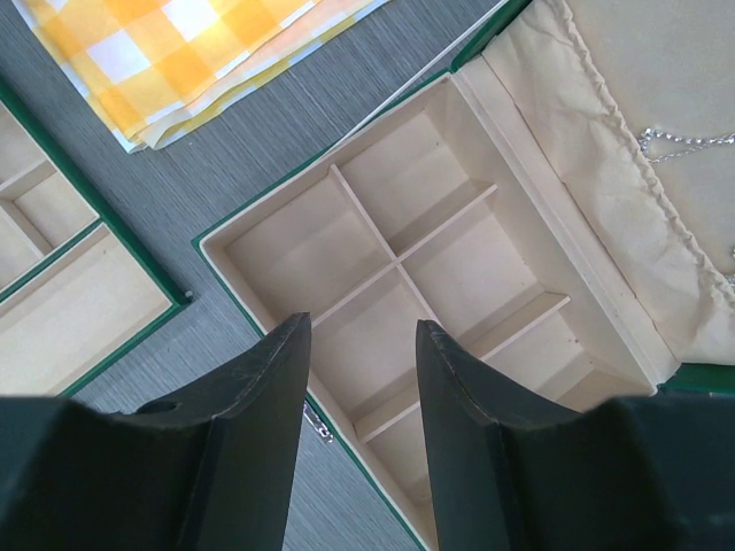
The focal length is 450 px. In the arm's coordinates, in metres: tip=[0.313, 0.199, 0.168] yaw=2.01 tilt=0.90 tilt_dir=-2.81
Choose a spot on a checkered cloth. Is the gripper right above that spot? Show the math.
Checkered cloth: at (159, 66)
Going straight down, the gripper lands at: (337, 310)
Error right in the picture ~ -0.109 m
Error up in the picture ~ 0.149 m
Picture right, in the arm's axes = (cos(yaw), sin(yaw)) = (cos(2.01), sin(2.01)) = (-0.425, 0.905)
Picture up, in the arm's axes = (-sin(yaw), cos(yaw)) = (-0.905, -0.425)
Move = error right * picture right + error up * picture up = -0.109 * (-0.425, 0.905) + 0.149 * (-0.905, -0.425) = (-0.089, -0.162) m
Target = tip + move = (0.313, 0.199) + (-0.089, -0.162) = (0.224, 0.037) m
Length of the move = sqrt((-0.089)**2 + (-0.162)**2) = 0.185 m
Lined up (within 0.02 m)? 0.185 >= 0.02, so no
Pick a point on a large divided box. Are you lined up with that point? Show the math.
Large divided box: at (85, 293)
Going straight down, the gripper lands at: (337, 310)
Error right in the picture ~ -0.153 m
Error up in the picture ~ 0.009 m
Picture right, in the arm's axes = (cos(yaw), sin(yaw)) = (cos(2.01), sin(2.01)) = (-0.425, 0.905)
Picture up, in the arm's axes = (-sin(yaw), cos(yaw)) = (-0.905, -0.425)
Move = error right * picture right + error up * picture up = -0.153 * (-0.425, 0.905) + 0.009 * (-0.905, -0.425) = (0.057, -0.142) m
Target = tip + move = (0.313, 0.199) + (0.057, -0.142) = (0.370, 0.057) m
Length of the move = sqrt(0.057**2 + (-0.142)**2) = 0.153 m
Lined up (within 0.02 m)? 0.153 >= 0.02, so no
